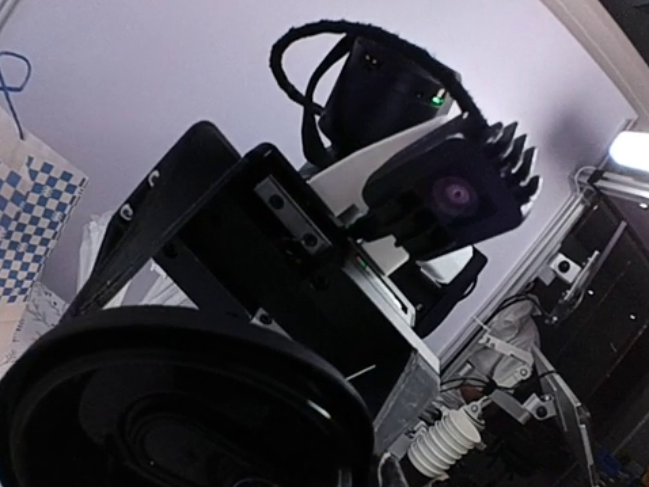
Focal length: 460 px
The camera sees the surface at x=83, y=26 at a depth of 63 centimeters.
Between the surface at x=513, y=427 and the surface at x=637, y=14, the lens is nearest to the surface at x=513, y=427.
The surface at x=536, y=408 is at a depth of 84 centimeters.
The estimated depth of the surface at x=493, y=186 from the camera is 13 centimeters.
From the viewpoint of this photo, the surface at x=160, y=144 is 70 centimeters away.
